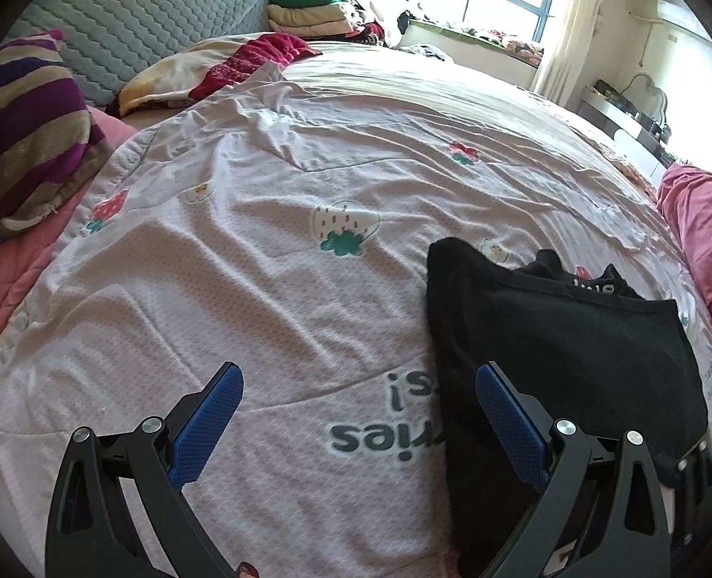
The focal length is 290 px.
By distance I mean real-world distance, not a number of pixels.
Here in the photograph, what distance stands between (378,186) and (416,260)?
9.9 cm

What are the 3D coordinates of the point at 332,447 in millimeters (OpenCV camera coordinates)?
(-13, 88, 143)

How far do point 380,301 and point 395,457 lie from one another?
0.354 ft

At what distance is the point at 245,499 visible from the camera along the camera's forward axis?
11.6 centimetres

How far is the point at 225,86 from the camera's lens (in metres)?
0.406

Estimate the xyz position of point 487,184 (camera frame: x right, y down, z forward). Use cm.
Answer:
(17.4, -13.7, 33.5)

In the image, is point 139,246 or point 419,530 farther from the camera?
point 139,246

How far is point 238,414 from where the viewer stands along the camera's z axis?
147 mm

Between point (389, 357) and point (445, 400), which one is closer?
point (445, 400)

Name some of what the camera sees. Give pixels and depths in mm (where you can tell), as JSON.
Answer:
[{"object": "grey quilted headboard", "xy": [138, 31]}, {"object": "pale printed bedspread", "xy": [264, 279], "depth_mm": 207}, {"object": "pink cloth", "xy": [699, 233]}, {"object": "black garment", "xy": [559, 354], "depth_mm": 163}, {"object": "striped pillow", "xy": [25, 134]}]

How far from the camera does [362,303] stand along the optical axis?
0.205m

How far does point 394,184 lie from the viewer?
291 mm

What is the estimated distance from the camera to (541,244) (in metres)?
0.281

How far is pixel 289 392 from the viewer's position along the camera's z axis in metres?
0.162

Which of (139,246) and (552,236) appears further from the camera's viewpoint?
(552,236)

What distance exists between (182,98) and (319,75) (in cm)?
35.7

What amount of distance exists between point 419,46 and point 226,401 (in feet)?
8.469

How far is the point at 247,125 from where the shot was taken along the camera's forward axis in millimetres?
332
